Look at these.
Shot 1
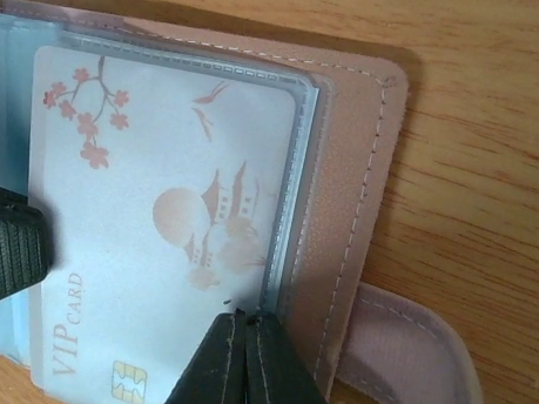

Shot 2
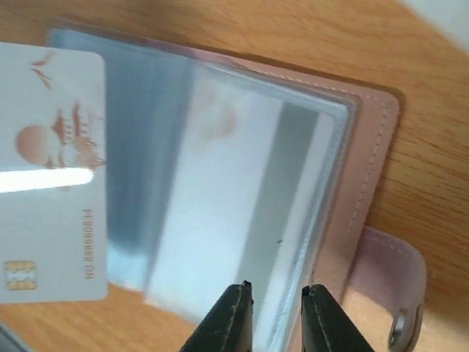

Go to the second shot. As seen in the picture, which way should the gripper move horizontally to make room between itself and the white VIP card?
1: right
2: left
1

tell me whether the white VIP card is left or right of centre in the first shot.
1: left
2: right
1

